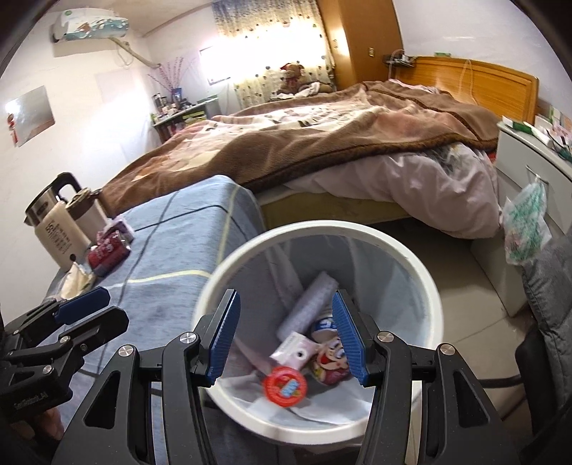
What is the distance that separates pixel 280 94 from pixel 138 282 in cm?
247.4

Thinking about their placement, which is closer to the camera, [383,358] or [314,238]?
[383,358]

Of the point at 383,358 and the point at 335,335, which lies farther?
the point at 335,335

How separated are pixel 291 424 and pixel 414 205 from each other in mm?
612

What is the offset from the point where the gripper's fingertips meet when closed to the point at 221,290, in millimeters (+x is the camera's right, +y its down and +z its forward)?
(-71, 18, 105)

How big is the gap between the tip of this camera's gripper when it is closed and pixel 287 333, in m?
0.174

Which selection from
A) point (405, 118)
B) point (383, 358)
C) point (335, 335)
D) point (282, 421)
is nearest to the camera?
point (383, 358)

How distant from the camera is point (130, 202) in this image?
2.014 feet

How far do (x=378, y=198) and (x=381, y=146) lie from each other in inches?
5.71

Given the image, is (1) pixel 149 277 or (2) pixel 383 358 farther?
(1) pixel 149 277

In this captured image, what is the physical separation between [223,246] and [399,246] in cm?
23.8

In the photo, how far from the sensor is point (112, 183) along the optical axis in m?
0.753

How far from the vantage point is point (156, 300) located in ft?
0.762

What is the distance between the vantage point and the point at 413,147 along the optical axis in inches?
19.80

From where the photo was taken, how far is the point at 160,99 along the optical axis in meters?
1.958

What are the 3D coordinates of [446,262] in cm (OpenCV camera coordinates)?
(65.6, 8.5, 71.5)

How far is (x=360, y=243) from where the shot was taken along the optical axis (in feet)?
0.830

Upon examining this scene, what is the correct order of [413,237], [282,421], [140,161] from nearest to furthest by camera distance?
[282,421], [413,237], [140,161]

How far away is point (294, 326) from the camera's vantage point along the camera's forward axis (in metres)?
0.281

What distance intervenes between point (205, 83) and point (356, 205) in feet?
8.582

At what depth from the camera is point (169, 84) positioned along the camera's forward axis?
1.952m

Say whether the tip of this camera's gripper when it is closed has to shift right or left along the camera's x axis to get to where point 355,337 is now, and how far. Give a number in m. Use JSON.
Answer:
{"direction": "right", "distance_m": 0.026}

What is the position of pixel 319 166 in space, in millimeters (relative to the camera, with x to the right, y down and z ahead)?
(87, -187, 531)

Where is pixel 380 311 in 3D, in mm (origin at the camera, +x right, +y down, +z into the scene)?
(122, 89, 250)

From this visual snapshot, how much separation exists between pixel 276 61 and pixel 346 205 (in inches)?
94.51

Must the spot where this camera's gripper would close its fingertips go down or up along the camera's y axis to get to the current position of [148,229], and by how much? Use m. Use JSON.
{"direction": "up", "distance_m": 0.058}

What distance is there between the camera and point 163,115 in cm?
198.6
